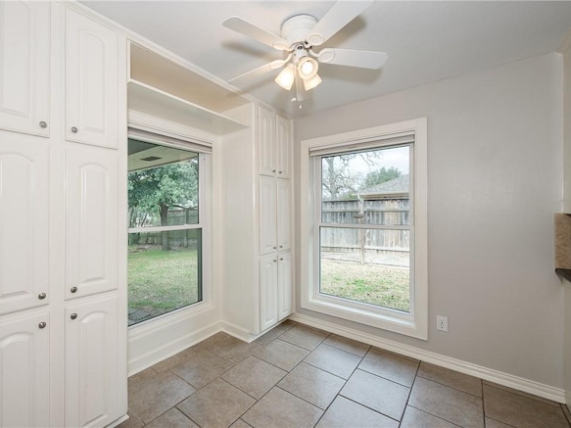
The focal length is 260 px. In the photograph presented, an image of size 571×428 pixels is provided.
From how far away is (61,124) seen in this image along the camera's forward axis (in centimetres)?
130

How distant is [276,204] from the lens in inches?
110

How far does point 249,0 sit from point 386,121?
5.30 ft

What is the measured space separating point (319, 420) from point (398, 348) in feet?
3.75

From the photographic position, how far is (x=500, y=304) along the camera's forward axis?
1999mm

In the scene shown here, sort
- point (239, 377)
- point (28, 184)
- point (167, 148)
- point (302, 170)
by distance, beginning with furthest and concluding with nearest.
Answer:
point (302, 170) > point (167, 148) > point (239, 377) > point (28, 184)

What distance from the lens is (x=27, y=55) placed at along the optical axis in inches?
47.0

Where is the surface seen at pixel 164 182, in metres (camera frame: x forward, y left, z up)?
(2.36, 1.13, 0.29)

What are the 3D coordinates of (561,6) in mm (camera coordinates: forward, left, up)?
(1442, -1492, 1124)

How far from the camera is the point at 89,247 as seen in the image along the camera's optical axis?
1406 mm

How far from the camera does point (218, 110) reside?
8.87ft

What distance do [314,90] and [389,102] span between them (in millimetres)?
714

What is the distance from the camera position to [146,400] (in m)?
1.74

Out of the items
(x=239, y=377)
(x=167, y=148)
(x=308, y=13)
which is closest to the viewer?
(x=308, y=13)

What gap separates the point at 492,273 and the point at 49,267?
9.48ft

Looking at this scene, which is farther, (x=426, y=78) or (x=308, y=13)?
(x=426, y=78)

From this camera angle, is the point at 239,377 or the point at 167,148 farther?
the point at 167,148

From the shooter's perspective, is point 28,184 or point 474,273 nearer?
point 28,184

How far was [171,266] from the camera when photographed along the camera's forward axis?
2.45 metres

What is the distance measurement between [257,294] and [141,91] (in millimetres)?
1948

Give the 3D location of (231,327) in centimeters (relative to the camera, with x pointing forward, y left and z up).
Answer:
(270, 57, -120)

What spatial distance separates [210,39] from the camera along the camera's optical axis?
1.66 meters

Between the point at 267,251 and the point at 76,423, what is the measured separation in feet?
5.82
